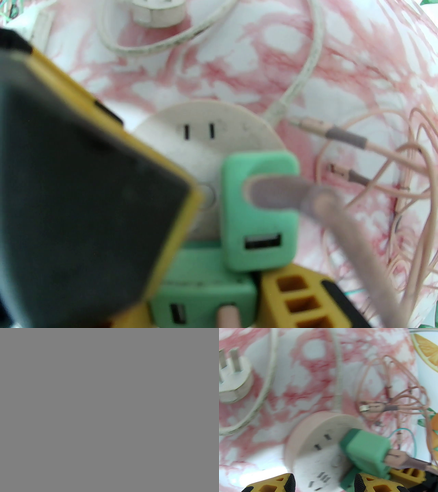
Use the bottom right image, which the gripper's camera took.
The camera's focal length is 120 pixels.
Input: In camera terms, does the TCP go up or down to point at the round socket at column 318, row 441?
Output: Up
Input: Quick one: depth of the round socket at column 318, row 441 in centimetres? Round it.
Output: Roughly 11 cm
